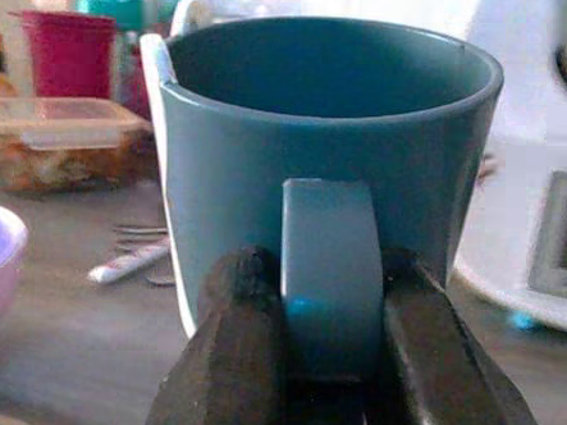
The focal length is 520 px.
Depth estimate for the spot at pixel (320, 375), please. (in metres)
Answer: 0.073 m
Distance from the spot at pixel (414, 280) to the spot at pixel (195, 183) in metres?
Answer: 0.049 m
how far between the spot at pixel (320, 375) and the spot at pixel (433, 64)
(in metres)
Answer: 0.109 m
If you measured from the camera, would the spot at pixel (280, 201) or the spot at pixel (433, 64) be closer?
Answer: The spot at pixel (280, 201)
